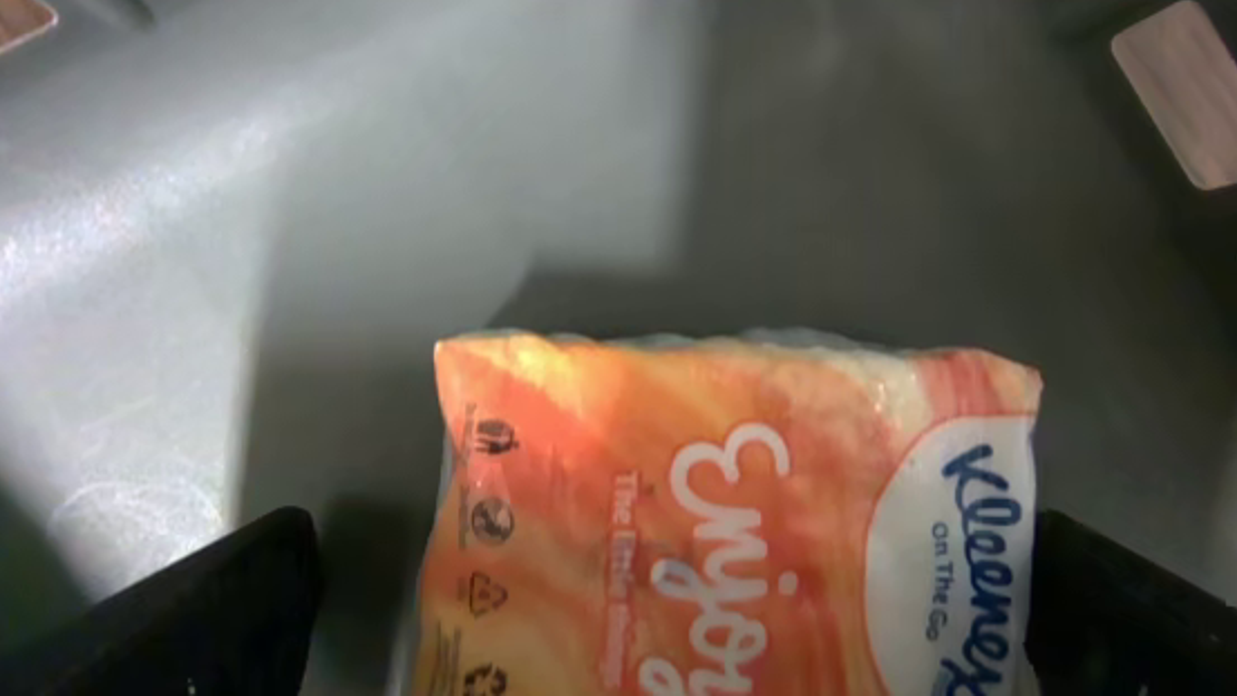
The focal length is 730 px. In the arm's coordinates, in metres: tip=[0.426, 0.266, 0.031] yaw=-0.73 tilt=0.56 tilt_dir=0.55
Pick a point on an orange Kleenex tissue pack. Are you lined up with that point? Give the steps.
Orange Kleenex tissue pack: pixel (721, 518)
Going straight down, the gripper lands at: (651, 551)
Error right in the picture ~ 0.005 m
Error up in the picture ~ 0.008 m
Picture right, in the arm's axes = (cos(yaw), sin(yaw)) = (cos(-0.73), sin(-0.73)) = (0.745, -0.667)
Picture up, in the arm's axes = (-sin(yaw), cos(yaw)) = (0.667, 0.745)
Move = error right * picture right + error up * picture up = 0.005 * (0.745, -0.667) + 0.008 * (0.667, 0.745) = (0.009, 0.003) m
Goal = tip + move = (0.426, 0.266) + (0.009, 0.003) = (0.435, 0.269) m
Distance to move = sqrt(0.009**2 + 0.003**2) = 0.009 m
Lined up (within 0.02 m)? 0.009 < 0.02, so yes
